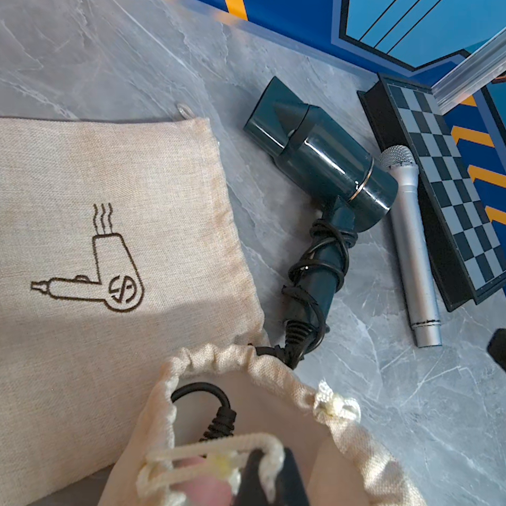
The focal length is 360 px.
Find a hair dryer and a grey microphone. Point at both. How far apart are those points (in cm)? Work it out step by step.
Hair dryer: at (326, 156), depth ≈ 32.8 cm
Grey microphone: at (412, 245), depth ≈ 41.8 cm
Difference across the image ≈ 13.5 cm
Depth difference = 41.8 - 32.8 = 9.0 cm
Total distance = √(difference across the image² + depth difference²) = √(13.5² + 9.0²) = 16.2 cm
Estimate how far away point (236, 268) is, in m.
0.285
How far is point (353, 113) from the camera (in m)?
0.492
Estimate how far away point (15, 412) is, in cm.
18.4
